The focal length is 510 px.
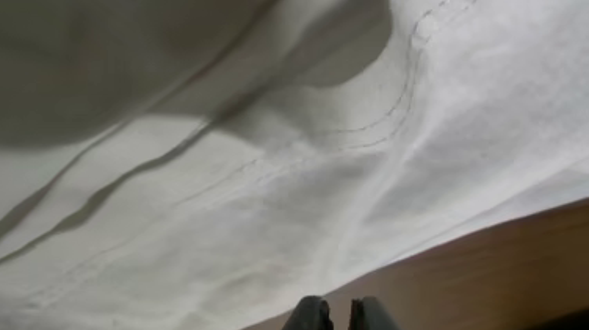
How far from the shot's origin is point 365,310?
8.6 centimetres

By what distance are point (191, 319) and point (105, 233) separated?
0.135 feet

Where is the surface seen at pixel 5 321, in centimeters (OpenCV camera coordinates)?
(-7.1, 3.8, 13.3)

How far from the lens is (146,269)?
13.2 cm

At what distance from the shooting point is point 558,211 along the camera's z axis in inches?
8.87

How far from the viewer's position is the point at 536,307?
295 mm

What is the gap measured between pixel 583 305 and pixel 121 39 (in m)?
0.33

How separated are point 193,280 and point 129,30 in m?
0.07

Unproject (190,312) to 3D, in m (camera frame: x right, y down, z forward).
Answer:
(-0.028, 0.041, 0.146)

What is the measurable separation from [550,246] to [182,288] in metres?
0.19

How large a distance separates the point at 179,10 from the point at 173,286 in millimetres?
72

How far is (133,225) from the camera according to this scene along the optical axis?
0.400 feet

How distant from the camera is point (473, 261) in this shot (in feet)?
0.78

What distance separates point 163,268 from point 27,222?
0.03 metres

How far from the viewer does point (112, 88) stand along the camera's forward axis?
0.10 meters

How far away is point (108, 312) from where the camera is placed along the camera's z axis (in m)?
0.14

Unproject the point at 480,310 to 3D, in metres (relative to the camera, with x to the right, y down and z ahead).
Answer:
(0.103, 0.081, 0.277)

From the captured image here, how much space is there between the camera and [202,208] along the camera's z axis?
0.12 metres
